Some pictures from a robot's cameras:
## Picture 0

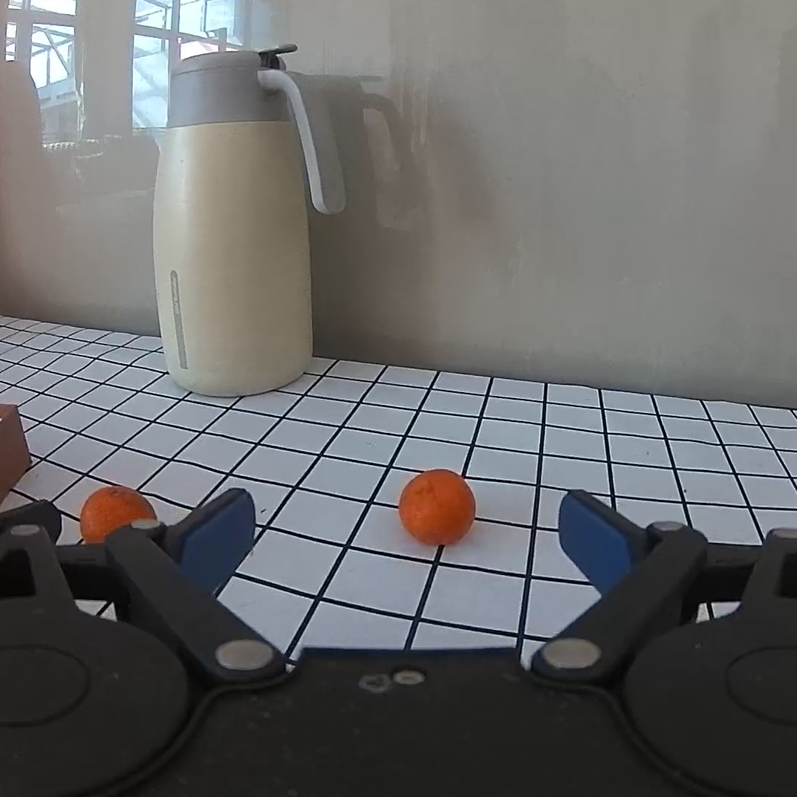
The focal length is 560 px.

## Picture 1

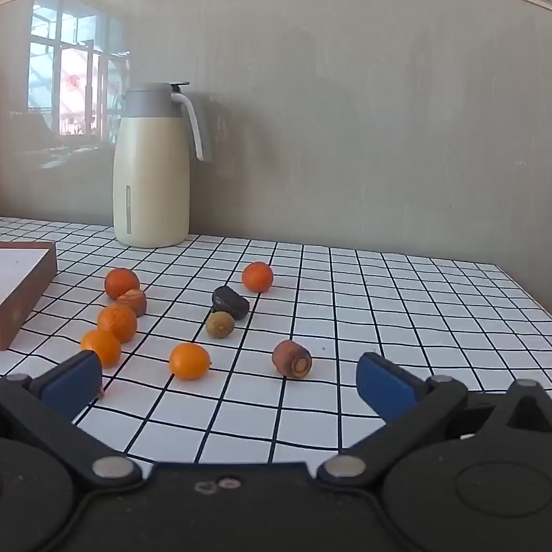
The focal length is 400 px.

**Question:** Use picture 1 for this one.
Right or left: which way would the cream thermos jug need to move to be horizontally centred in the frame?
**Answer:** Right

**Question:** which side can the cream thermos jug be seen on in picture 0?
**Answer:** Left

